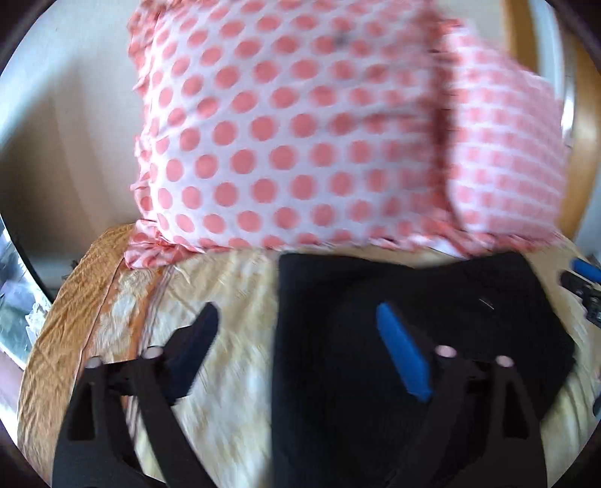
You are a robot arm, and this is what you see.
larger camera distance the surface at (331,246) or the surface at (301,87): the surface at (331,246)
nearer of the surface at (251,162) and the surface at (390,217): the surface at (251,162)
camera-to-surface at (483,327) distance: 16.0 cm
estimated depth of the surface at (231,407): 14.7 cm
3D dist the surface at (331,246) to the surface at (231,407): 22.2 cm
